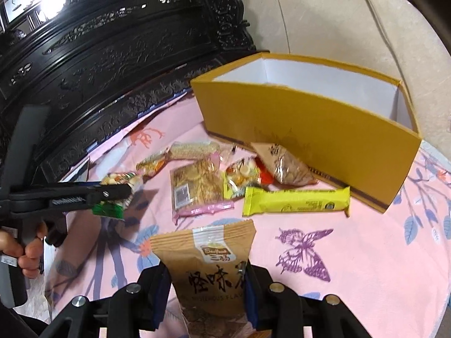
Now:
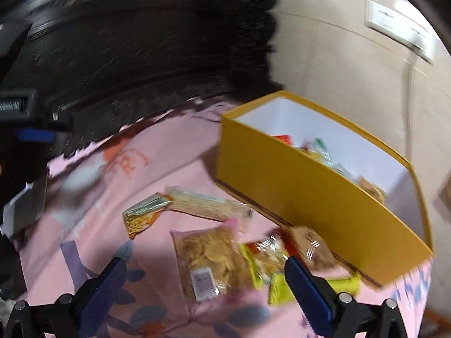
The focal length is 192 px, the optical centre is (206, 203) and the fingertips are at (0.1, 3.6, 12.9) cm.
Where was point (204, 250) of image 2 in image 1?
[186, 174]
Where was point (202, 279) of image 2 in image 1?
[181, 193]
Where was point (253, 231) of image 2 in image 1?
[233, 161]
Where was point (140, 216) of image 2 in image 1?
[147, 163]
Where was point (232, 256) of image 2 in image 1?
[207, 175]
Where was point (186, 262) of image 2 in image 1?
[174, 185]
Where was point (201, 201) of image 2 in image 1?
[192, 146]
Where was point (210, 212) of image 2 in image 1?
[198, 153]
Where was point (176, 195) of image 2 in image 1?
[174, 147]
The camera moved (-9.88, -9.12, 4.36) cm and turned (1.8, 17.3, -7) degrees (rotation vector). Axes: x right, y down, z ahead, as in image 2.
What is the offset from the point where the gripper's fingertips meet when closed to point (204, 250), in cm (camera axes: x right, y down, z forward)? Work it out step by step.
In image 1: (186, 174)
Lens distortion: small
Corrected for the turn = (186, 174) rotated by (-1.8, -17.3, 7) degrees = (128, 172)
Shift in y = 172 − 250 = -78 px
Pixels from centre = 172 − 203 = -31 px
Depth = (focal length × move down − pixels from centre × move ahead) / shift = (192 × (-9.12) − (-31) × 4.36) / (-78) = (-1751.04 − (-135.16)) / (-78) = -1615.88 / (-78) = 20.7 cm
Right of the camera = (x − centre x) × depth / focal length = (204 − 206) × 20.7 / 192 = -0.2 cm
Down from the camera = (y − centre y) × depth / focal length = (250 − 203) × 20.7 / 192 = 5.1 cm
Offset = (right, down, depth) − fingertips = (-0.2, 5.1, 20.7) − (0.1, 3.6, 12.9) = (-0.3, 1.5, 7.8) cm
Between the fingers? no
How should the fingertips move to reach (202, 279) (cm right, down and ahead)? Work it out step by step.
In image 1: (181, 193)
Lens distortion: small
Corrected for the turn = (181, 193) rotated by (-1.8, -17.3, 7) degrees = (119, 191)
Shift in y = 191 − 279 = -88 px
Pixels from centre = 191 − 203 = -12 px
Depth = (focal length × move down − pixels from centre × move ahead) / shift = (192 × (-9.12) − (-12) × 4.36) / (-88) = (-1751.04 − (-52.32)) / (-88) = -1698.72 / (-88) = 19.3 cm
Right of the camera ≈ -0.4 cm
Down from the camera ≈ 8.1 cm
Offset = (right, down, depth) − fingertips = (-0.4, 8.1, 19.3) − (0.1, 3.6, 12.9) = (-0.5, 4.5, 6.4) cm
Between the fingers? no
